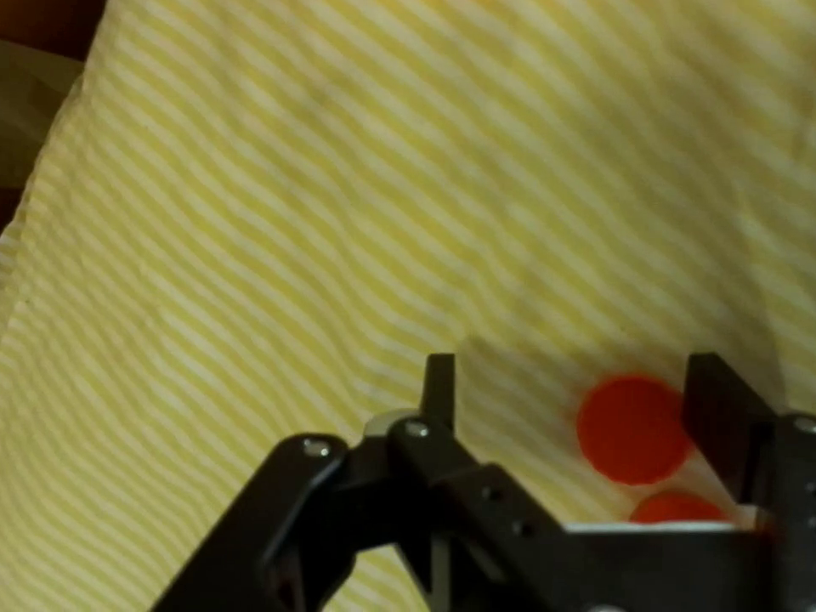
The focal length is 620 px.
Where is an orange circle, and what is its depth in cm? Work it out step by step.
Location: (630, 430)
Opposite edges: (620, 377), (644, 484)
Apparent size = sqrt((644 - 620)**2 + (484 - 377)**2) = 110 px
Actual size ~ 3.0 cm
Distance = focal length * actual size / apparent size = 620 * 3.0 / 110 = 16.9 cm
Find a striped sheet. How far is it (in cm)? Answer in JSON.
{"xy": [573, 189], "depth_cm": 16.7}
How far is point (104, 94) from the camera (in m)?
0.217
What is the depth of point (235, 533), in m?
0.093
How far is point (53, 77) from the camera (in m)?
1.221
